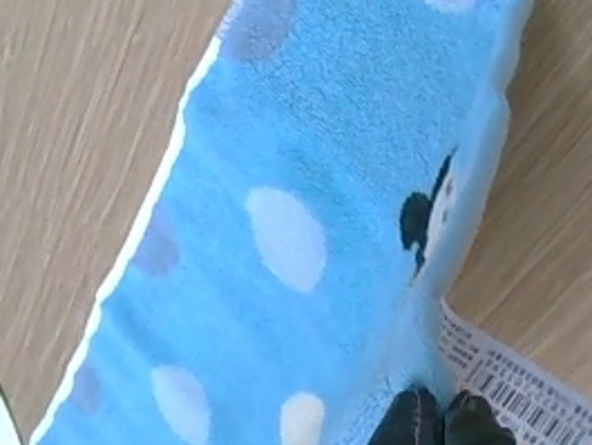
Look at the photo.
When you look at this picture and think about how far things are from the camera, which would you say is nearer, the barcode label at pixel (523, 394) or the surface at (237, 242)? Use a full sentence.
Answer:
Comparing how far the barcode label at pixel (523, 394) and the surface at (237, 242) are from the camera, the nearer is the barcode label at pixel (523, 394).
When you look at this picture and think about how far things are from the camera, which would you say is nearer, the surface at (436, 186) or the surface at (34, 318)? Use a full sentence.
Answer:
Comparing how far the surface at (436, 186) and the surface at (34, 318) are from the camera, the nearer is the surface at (436, 186).
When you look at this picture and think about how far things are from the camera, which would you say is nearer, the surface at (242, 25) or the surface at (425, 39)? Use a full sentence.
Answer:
Comparing how far the surface at (242, 25) and the surface at (425, 39) are from the camera, the nearer is the surface at (425, 39).
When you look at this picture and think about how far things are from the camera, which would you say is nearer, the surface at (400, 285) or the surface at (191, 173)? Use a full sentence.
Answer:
Comparing how far the surface at (400, 285) and the surface at (191, 173) are from the camera, the nearer is the surface at (400, 285).
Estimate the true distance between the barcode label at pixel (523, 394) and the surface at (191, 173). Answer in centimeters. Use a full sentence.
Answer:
The real-world distance between the barcode label at pixel (523, 394) and the surface at (191, 173) is approximately 16.5 cm.
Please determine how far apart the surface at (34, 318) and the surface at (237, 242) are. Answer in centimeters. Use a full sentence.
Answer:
Between the surface at (34, 318) and the surface at (237, 242), the distance is 19.9 cm.
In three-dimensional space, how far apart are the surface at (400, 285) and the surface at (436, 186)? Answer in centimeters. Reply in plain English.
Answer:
Straight-line distance, the surface at (400, 285) to the surface at (436, 186): 4.3 cm.
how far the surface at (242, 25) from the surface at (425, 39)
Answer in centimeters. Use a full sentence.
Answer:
The surface at (425, 39) lies at a distance from the surface at (242, 25) of about 7.8 cm.
